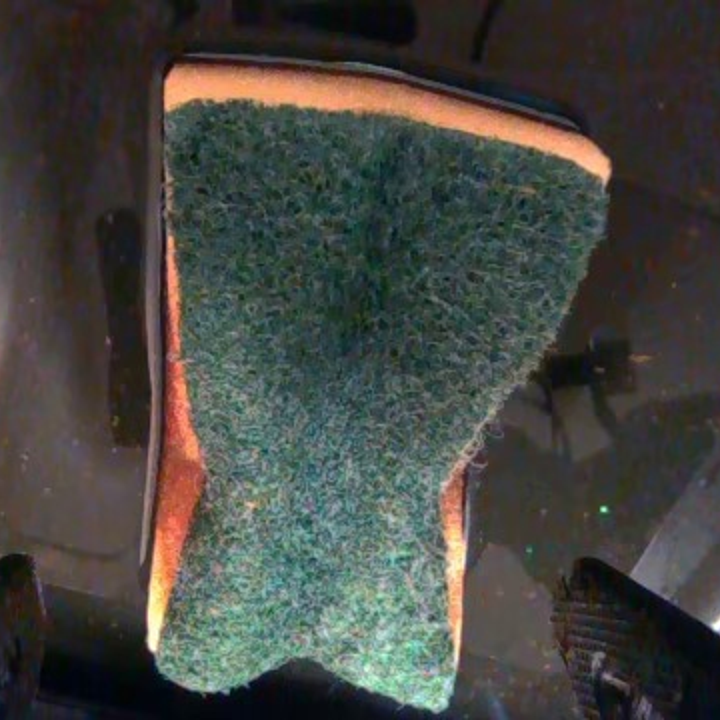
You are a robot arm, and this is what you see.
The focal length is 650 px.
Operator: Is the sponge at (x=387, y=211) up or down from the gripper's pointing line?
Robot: up
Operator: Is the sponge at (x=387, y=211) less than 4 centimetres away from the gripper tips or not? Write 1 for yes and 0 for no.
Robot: 0
